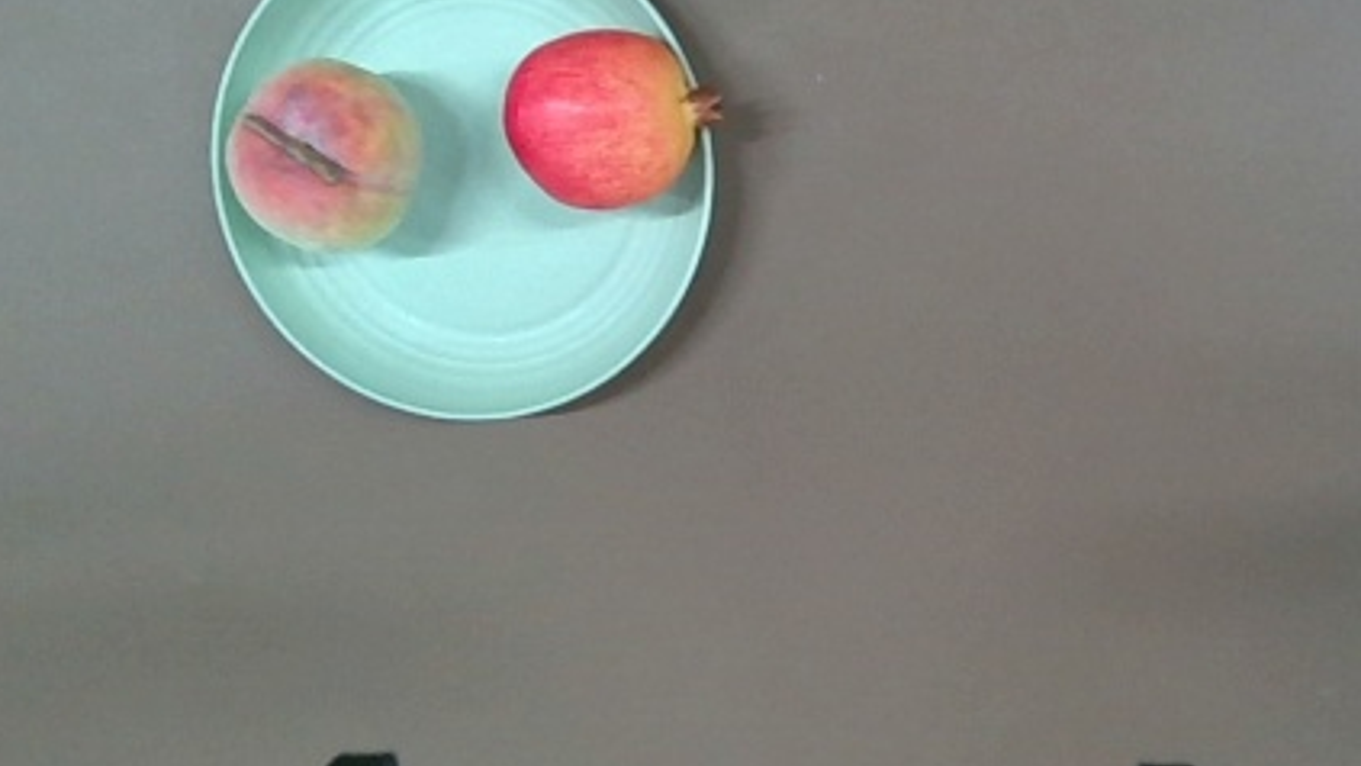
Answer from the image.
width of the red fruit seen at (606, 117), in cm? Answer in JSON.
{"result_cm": 7.6}
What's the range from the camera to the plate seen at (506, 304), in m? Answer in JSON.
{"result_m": 0.582}
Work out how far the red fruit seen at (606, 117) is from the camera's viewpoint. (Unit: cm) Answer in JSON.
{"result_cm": 49.8}
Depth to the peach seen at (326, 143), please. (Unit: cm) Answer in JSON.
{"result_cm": 51.9}
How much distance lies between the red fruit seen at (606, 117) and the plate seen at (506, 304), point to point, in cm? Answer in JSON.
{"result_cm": 12.8}
